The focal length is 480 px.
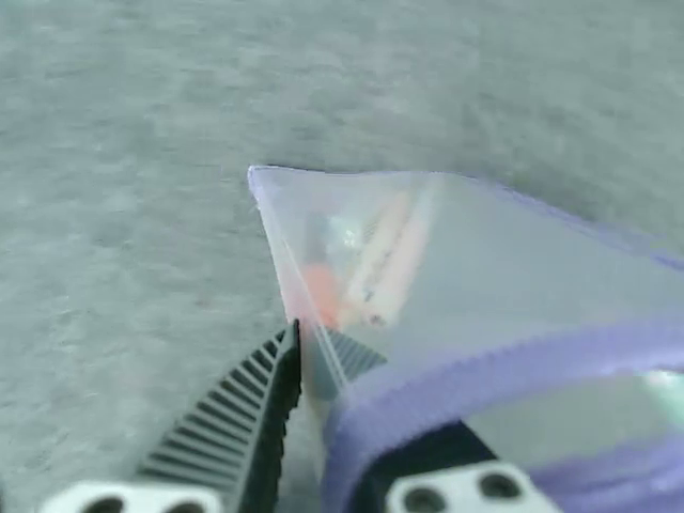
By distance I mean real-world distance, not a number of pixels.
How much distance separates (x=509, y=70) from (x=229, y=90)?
0.17 m

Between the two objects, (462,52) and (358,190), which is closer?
(358,190)

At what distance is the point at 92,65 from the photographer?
27.6 cm

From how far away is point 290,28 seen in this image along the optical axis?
29.1 cm

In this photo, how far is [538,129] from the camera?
11.87 inches

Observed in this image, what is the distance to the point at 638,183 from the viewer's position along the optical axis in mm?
305

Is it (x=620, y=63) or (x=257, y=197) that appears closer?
(x=257, y=197)

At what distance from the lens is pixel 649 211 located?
0.30 m

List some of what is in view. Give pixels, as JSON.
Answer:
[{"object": "pouch", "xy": [449, 290]}]

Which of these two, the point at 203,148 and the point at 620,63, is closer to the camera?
the point at 203,148

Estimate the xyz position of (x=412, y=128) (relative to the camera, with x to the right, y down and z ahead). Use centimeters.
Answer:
(4.3, -7.8, 29.2)

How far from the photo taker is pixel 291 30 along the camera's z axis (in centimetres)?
29.0

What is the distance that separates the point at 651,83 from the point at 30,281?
394 millimetres

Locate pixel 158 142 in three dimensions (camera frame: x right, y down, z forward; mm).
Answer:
(-103, -65, 276)

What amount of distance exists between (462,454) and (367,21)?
27.8cm

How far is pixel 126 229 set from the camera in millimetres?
270

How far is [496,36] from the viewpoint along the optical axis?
305mm

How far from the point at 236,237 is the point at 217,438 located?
0.638 feet
